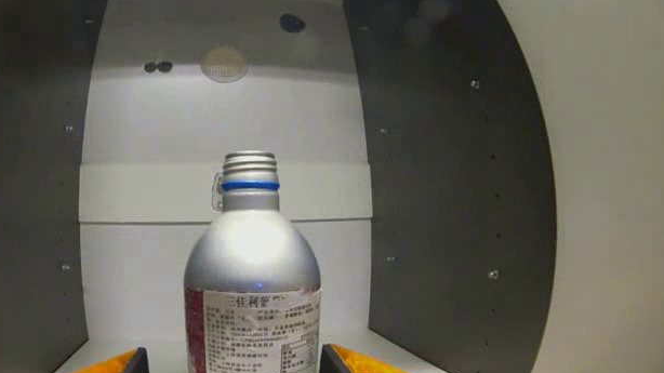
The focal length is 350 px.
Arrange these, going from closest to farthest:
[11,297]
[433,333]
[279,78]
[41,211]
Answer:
[11,297] < [41,211] < [433,333] < [279,78]

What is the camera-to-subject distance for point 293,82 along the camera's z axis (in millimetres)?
415

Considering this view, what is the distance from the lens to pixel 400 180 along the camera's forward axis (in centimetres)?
35.9

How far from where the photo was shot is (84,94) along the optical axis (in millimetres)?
314

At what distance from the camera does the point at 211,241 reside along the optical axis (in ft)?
0.451

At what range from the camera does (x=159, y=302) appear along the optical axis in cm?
32.6

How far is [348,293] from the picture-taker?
16.00 inches

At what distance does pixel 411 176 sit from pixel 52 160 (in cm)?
34.7

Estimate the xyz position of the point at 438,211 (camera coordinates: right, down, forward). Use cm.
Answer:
(9.5, 2.4, 29.7)

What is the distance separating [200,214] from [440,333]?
0.934 ft

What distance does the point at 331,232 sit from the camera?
1.331 ft

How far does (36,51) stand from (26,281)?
22.2 centimetres

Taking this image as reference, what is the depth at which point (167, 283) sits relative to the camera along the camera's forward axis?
1.087 ft

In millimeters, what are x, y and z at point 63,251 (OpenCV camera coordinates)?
(-259, 73, 258)

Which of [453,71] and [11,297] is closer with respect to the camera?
[11,297]

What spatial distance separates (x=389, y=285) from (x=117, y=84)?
1.354 feet

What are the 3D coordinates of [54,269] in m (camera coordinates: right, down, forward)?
(-0.249, 0.088, 0.234)

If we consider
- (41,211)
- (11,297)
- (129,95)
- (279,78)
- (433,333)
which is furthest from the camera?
(279,78)

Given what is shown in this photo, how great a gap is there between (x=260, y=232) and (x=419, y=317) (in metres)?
0.242

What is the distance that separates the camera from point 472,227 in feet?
0.827

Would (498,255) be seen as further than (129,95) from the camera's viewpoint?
No

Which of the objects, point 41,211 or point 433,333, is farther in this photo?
point 433,333

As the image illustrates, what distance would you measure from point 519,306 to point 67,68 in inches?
17.92
